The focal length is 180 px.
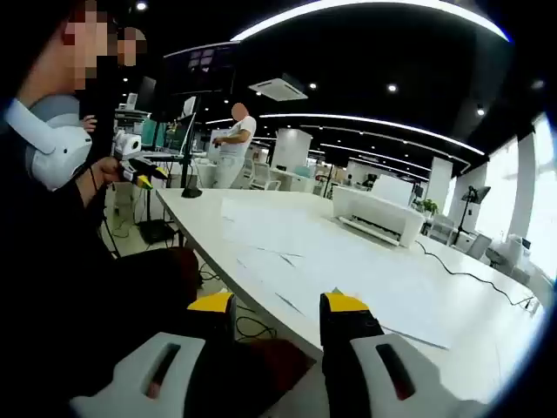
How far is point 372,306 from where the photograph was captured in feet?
0.816

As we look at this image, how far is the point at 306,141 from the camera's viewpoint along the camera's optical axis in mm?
5937

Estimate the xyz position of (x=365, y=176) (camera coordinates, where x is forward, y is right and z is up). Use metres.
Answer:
(5.363, 2.807, 1.129)

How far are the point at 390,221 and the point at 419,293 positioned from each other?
16.11 inches

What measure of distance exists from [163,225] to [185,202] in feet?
4.724

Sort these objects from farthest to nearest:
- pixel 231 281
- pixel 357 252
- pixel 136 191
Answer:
1. pixel 136 191
2. pixel 357 252
3. pixel 231 281

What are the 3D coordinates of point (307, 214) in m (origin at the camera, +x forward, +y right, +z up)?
(0.773, 0.126, -0.014)

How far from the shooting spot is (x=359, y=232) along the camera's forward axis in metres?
0.684

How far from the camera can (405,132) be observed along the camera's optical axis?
3853 mm

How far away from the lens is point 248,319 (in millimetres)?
1002

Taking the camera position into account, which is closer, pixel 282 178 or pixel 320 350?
pixel 320 350

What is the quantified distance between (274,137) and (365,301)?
623.6cm

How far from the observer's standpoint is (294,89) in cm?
296.2

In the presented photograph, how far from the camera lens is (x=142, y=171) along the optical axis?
416 mm

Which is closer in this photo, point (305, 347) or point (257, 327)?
point (305, 347)

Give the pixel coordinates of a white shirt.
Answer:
(234, 148)

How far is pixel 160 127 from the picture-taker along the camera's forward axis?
4.651 ft

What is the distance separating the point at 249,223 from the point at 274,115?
18.059ft
